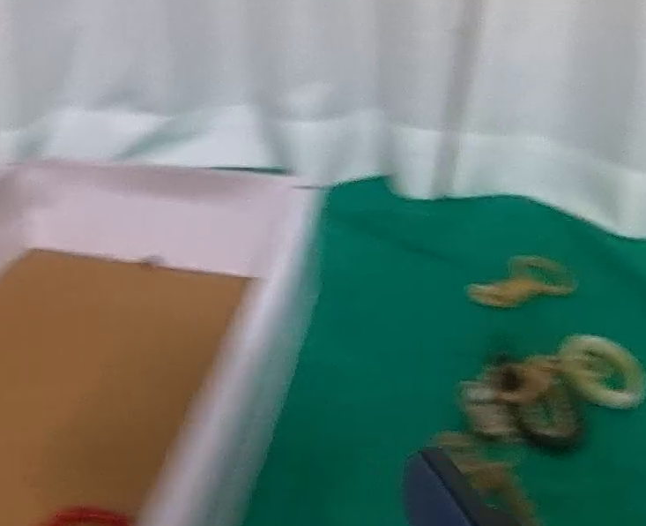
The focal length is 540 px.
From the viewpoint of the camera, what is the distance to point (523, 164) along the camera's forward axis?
0.668 meters

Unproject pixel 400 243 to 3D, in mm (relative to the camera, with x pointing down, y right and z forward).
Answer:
(-21, 84, 579)

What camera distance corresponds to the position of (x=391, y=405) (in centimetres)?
38.2

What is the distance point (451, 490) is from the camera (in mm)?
93

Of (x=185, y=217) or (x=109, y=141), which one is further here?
(x=109, y=141)

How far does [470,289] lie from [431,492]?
0.436 meters

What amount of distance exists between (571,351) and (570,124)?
33.3 cm

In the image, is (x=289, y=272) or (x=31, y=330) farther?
(x=31, y=330)

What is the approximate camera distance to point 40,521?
10.68 inches

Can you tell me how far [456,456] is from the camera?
34.4 cm

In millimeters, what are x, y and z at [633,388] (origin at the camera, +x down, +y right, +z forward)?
(97, 272, 401)

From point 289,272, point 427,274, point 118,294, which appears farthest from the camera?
point 427,274

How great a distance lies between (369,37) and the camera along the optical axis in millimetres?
604

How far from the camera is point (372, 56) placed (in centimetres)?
61.6

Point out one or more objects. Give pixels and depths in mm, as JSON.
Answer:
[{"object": "white box", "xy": [226, 411], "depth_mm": 235}]

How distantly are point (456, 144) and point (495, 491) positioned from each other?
42.8 cm

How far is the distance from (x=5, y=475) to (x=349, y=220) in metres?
0.437

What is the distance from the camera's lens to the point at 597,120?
61.4 centimetres
